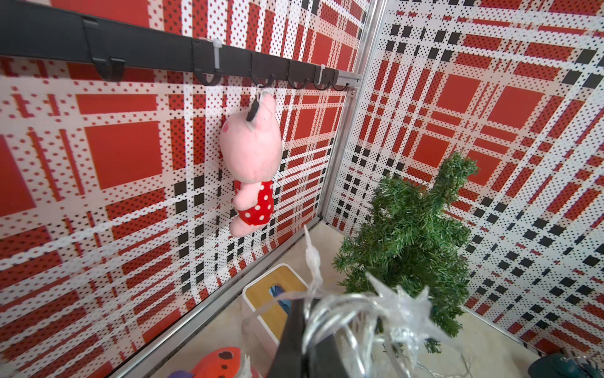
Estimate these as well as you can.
Depth-wise, which is further back, the spot at (521, 264) or the spot at (511, 60)?
(A) the spot at (511, 60)
(B) the spot at (521, 264)
(B) the spot at (521, 264)
For this image, is the spot at (285, 149) less than 100 cm away from the camera?
(A) Yes
(B) No
(A) Yes
Check which of the spot at (102, 356) and the spot at (444, 72) is farther from the camera.
(A) the spot at (444, 72)
(B) the spot at (102, 356)
(A) the spot at (444, 72)
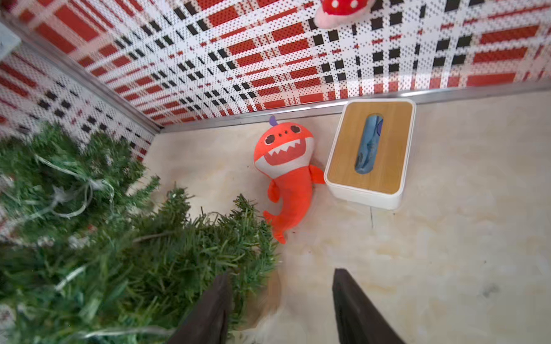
Depth-wise, which is further back, the spot at (35, 5) or the orange shark plush at (286, 171)?
(A) the orange shark plush at (286, 171)
(B) the spot at (35, 5)
(B) the spot at (35, 5)
For this image, is the wood-lidded tissue box at (370, 155) less than 20 cm away from the camera?
(A) Yes
(B) No
(B) No
Check which of the tree at (140, 261) and the spot at (463, 102) is farther from the camera.
(A) the tree at (140, 261)
(B) the spot at (463, 102)
(B) the spot at (463, 102)
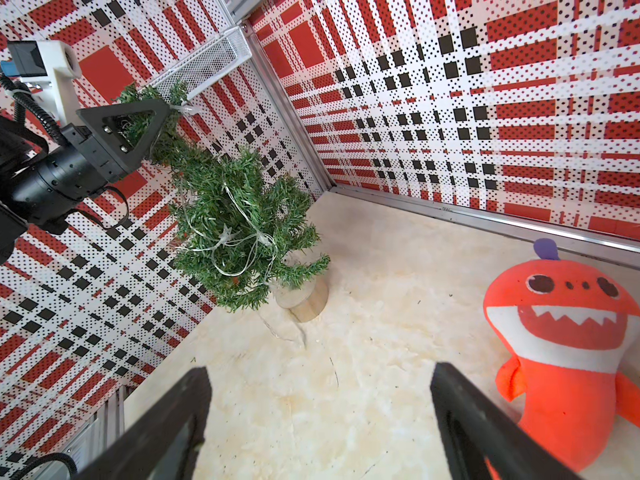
Depth-wise, which is further back, the spot at (238, 147) or the orange shark-shaped plush toy at (566, 344)?
(A) the orange shark-shaped plush toy at (566, 344)
(B) the spot at (238, 147)
(B) the spot at (238, 147)
For this image, is the spot at (561, 186) less than 30 cm away from the camera?
(A) No
(B) Yes
(A) No
Check which of the spot at (447, 375) and the spot at (335, 350) is farther from the camera.
(A) the spot at (447, 375)
(B) the spot at (335, 350)
(B) the spot at (335, 350)
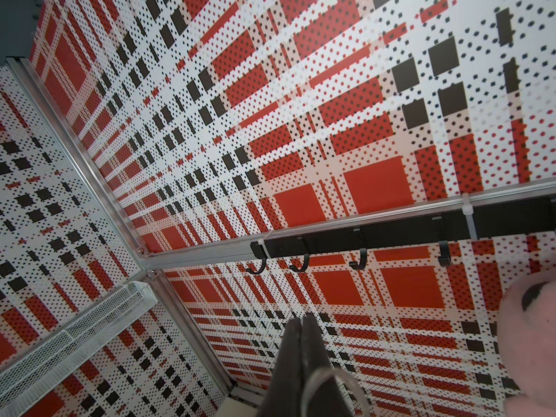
Depth-wise, which is further back, the spot at (423, 76) or the spot at (152, 125)?
(A) the spot at (152, 125)
(B) the spot at (423, 76)
(A) the spot at (152, 125)
For this image, is the spot at (29, 59) less than 100 cm away from the camera?
(A) No
(B) Yes
(B) Yes
Check which of the spot at (66, 396) and the spot at (389, 226) is farther from the camera.
(A) the spot at (66, 396)
(B) the spot at (389, 226)
(A) the spot at (66, 396)
